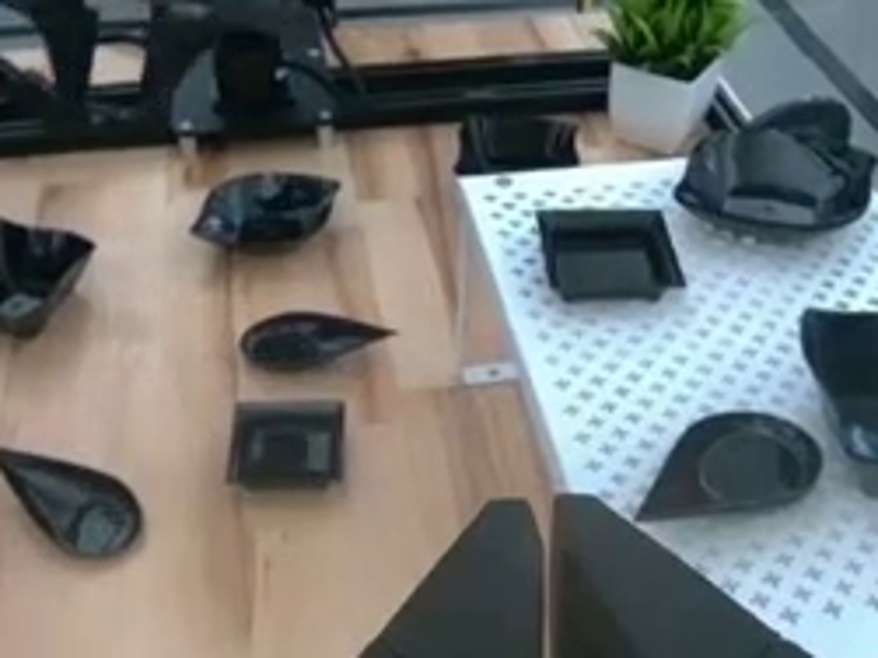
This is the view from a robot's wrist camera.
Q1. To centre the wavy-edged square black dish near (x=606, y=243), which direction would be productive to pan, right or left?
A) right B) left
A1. A

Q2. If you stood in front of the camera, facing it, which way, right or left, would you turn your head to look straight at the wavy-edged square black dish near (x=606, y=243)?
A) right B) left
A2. B

